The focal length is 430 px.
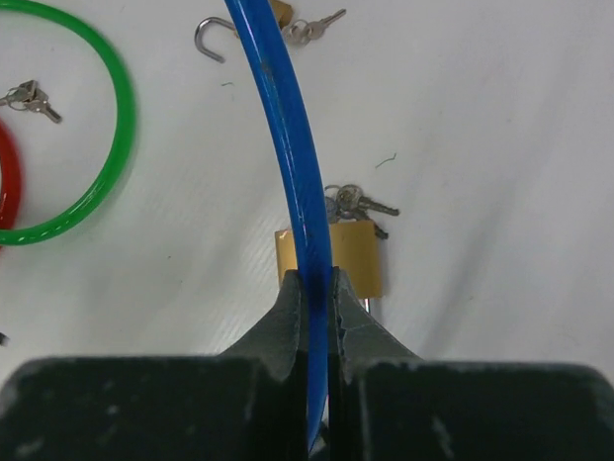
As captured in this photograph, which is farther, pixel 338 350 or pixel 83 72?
pixel 83 72

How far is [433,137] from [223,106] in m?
0.157

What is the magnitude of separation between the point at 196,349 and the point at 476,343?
0.189m

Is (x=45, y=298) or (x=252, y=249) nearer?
(x=252, y=249)

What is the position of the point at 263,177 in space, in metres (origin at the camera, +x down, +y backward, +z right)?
(-0.038, -0.311, -0.031)

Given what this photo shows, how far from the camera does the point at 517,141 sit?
0.899ft

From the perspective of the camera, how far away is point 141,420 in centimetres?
3.2

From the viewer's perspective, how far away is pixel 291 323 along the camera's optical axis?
0.095m

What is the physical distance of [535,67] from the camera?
27.7 centimetres

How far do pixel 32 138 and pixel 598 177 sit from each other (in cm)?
42.7

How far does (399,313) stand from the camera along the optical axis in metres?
0.276

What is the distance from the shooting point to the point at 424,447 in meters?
0.030

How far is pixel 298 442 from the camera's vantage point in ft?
0.210

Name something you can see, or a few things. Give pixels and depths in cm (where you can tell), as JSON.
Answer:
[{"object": "brass padlock", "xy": [353, 253], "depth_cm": 27.0}, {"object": "cable", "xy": [289, 139]}]

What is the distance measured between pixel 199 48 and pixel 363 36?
12.8 cm

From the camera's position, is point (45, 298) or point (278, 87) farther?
point (45, 298)

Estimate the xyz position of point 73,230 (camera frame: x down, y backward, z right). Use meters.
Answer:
(0.000, -0.342, -0.183)

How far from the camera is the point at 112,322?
1.062ft
